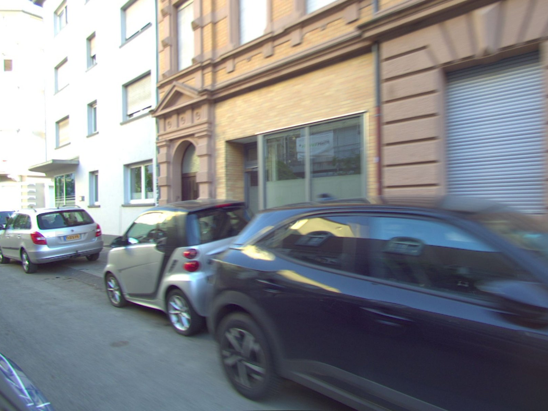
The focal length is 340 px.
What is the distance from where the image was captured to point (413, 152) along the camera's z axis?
5091 mm

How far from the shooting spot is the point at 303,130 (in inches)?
287

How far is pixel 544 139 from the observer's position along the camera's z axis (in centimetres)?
427

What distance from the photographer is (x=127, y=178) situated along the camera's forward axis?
12.6 m

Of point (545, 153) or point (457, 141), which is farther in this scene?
point (457, 141)

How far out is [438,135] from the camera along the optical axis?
190 inches

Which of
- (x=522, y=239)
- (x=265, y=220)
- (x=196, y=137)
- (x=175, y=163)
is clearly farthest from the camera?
(x=175, y=163)

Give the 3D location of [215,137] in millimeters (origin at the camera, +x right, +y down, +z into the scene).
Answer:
(-1484, -1686, 8704)

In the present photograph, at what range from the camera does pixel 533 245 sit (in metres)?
1.58

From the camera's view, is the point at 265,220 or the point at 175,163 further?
the point at 175,163

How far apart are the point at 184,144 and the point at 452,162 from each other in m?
7.16

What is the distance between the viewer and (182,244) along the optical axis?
219 inches

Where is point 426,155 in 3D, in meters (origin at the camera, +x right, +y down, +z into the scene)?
(2.25, -0.72, 4.95)

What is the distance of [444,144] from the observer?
480 centimetres

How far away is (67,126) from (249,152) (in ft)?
42.0

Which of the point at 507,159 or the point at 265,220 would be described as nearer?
the point at 265,220

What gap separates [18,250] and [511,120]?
10648 mm

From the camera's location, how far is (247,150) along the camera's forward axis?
887 centimetres

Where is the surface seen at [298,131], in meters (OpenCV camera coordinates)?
(0.54, -1.55, 7.36)

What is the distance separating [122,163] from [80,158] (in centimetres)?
430

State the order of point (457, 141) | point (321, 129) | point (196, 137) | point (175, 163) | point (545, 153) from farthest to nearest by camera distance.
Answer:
point (175, 163) → point (196, 137) → point (321, 129) → point (457, 141) → point (545, 153)

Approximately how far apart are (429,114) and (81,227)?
26.5ft

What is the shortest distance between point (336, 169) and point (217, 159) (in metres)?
5.66
